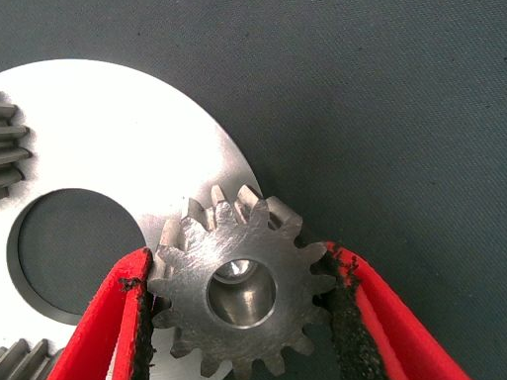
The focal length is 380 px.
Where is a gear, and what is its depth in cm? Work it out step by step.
Position in the image: (236, 283)
Edges: (212, 374), (270, 197)
Size in pixels = sqrt((270 - 212)^2 + (374 - 197)^2) = 186 px
Physical size ≈ 4.2 cm
Depth = focal length * physical size / size in pixels = 380 * 4.2 / 186 = 8.6 cm
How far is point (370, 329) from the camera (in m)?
0.071
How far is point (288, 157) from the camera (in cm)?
13.8
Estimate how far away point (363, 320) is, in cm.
7.3
